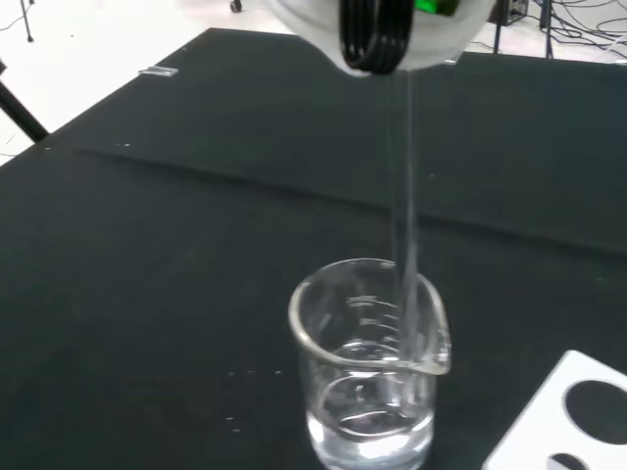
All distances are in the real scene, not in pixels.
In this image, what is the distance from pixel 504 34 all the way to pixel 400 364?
282.6 cm

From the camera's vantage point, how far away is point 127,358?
0.38m

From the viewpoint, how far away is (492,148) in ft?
1.77

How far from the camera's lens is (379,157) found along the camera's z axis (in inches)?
21.38

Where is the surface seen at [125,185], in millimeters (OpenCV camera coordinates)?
(-170, -45, 537)

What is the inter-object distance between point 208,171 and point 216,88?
177 mm

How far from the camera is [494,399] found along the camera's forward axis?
335 millimetres

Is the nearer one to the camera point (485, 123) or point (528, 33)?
point (485, 123)

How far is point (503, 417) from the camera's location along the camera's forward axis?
32.6cm

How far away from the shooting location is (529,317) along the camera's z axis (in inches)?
14.97

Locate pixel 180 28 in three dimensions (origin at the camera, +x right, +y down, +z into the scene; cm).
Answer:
(-68.6, -105.1, 305.1)

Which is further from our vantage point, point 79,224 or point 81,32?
point 81,32

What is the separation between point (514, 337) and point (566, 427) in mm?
144

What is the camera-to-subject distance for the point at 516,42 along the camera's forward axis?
8.816ft

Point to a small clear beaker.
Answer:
(369,363)

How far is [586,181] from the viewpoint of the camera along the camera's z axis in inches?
19.29

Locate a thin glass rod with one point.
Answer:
[401,206]

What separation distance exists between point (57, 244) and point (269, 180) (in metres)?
0.18
